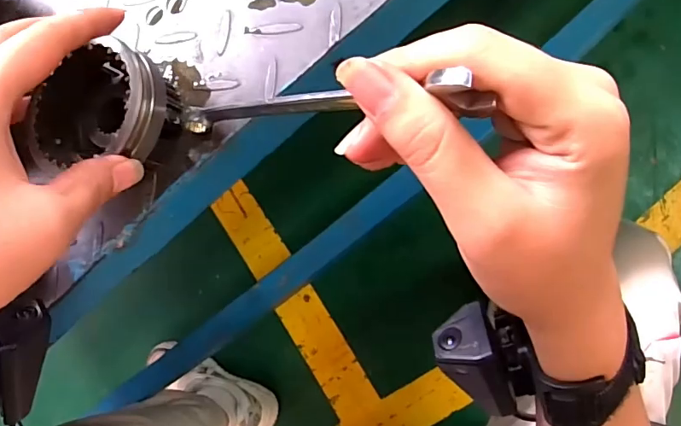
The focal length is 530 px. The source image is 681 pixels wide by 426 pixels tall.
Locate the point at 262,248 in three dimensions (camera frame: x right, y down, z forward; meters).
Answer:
(-0.145, 0.066, 0.968)

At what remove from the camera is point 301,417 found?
91.7 centimetres

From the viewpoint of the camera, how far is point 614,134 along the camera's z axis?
0.434 feet

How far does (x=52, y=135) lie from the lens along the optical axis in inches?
8.73

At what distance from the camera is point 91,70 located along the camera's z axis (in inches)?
9.51

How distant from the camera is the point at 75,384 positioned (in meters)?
1.03

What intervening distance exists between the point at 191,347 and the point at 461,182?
63.9 cm

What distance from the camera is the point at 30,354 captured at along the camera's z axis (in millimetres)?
202

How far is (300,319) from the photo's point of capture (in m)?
0.93

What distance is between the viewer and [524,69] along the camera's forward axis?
13.2 centimetres

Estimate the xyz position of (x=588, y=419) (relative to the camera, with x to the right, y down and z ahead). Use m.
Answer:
(0.119, 0.083, 0.205)

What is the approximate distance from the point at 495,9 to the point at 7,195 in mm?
878

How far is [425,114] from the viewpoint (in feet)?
0.47

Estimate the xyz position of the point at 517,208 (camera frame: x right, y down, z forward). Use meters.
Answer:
(0.051, -0.003, 0.144)
